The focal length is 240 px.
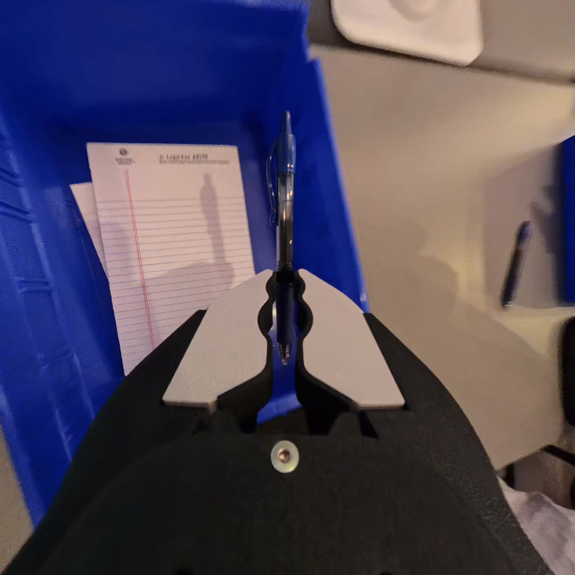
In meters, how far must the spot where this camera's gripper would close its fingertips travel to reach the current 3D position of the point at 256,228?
0.125

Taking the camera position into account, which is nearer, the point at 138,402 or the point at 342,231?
the point at 138,402

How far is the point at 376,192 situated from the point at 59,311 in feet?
1.066

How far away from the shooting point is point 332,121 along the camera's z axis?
27.8 centimetres

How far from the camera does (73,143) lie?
0.667 feet

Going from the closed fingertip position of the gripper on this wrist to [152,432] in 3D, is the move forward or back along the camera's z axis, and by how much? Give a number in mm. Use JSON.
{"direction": "back", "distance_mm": 88}

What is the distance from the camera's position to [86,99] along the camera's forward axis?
17.9 cm

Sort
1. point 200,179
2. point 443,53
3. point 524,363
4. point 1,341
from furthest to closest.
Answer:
1. point 524,363
2. point 443,53
3. point 200,179
4. point 1,341

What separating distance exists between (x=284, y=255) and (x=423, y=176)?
0.286m

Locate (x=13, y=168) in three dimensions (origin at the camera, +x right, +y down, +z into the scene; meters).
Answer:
(-0.174, -0.076, 0.154)

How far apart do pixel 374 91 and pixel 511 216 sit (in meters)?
0.278

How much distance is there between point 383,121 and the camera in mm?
298

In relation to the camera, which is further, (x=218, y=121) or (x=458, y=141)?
(x=458, y=141)

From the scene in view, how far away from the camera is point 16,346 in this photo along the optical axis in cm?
13.1

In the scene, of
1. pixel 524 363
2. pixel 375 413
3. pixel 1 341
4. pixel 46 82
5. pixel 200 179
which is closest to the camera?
pixel 375 413

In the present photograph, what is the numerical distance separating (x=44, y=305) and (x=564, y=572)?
589 mm

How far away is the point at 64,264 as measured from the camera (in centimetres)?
17.8

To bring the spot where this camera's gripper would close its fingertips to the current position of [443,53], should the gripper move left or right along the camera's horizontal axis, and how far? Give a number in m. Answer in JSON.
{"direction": "right", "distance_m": 0.206}

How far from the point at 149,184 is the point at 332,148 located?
166 millimetres

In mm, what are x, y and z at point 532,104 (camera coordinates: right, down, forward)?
(382, -285, 375)

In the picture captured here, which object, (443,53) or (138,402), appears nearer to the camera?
(138,402)

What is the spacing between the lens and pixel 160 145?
0.223 m

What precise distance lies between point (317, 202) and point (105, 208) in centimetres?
18.4

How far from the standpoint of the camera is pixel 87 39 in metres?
0.144

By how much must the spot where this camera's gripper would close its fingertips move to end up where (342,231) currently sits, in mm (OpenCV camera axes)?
(41, -33, 33)

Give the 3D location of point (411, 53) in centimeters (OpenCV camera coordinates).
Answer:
(15.8, -29.8, 30.7)

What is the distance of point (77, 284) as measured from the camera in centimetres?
18.8
